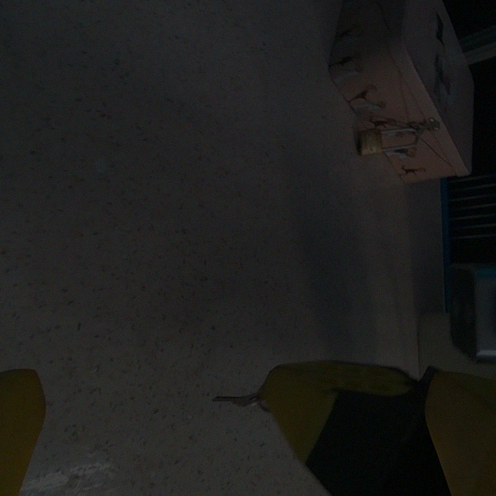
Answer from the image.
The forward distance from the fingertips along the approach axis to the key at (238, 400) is 15 cm.
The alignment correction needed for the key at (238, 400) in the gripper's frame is 0 cm right and 17 cm down.
